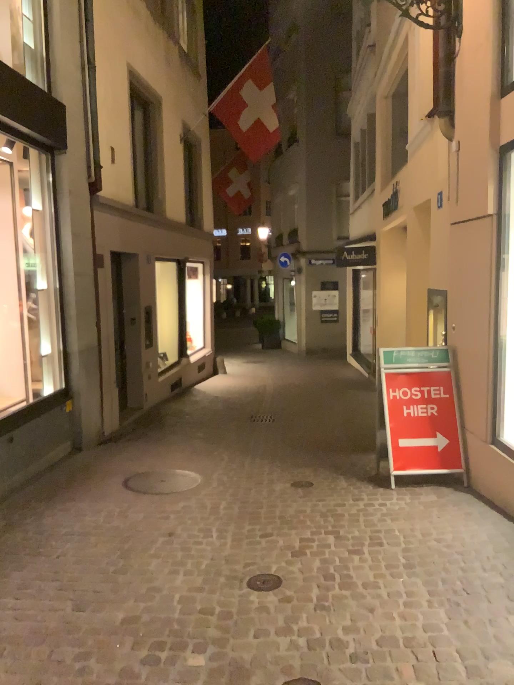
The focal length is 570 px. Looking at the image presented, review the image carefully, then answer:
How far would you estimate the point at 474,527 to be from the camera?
3.82 meters

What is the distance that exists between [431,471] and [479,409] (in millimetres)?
702

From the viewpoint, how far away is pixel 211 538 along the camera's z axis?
3.86 m

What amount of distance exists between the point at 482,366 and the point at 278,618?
2.59 metres

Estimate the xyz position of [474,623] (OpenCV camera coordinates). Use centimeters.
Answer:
(104, 138, 274)

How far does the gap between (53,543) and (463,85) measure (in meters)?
4.36

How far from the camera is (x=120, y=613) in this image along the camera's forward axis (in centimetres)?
295

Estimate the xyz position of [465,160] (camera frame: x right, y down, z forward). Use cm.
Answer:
(160, -133, 437)

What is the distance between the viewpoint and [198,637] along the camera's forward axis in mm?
2750

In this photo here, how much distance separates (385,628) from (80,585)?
5.49 ft

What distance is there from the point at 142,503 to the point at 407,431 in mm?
2259

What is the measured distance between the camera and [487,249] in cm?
432

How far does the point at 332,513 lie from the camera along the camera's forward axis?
4207mm

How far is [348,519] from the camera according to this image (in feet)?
13.4

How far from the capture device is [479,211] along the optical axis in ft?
14.2

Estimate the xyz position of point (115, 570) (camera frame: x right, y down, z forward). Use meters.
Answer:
(-0.84, 1.40, 3.41)

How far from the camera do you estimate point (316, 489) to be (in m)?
4.75
